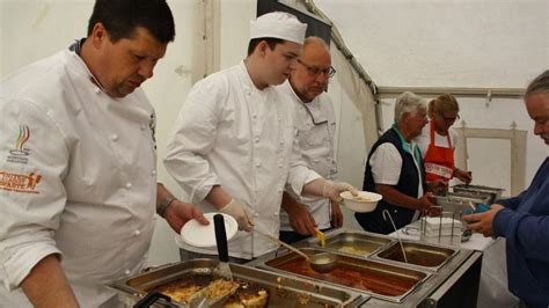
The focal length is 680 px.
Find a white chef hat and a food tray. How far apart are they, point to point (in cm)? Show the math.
White chef hat: pixel (278, 27), depth ≈ 234.3 cm
Food tray: pixel (352, 242), depth ≈ 243.0 cm
Offset across the image ≈ 79.4 cm
Depth offset = 243.0 - 234.3 = 8.7 cm
Total distance = √(offset across the image² + depth offset²) = √(79.4² + 8.7²) = 79.9 cm
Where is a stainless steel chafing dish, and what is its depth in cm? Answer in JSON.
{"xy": [352, 273], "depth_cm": 212.6}
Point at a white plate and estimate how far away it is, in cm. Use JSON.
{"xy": [206, 232], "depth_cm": 190.6}
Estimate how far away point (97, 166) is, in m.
1.67
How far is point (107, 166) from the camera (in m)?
1.69
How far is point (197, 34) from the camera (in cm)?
281.8
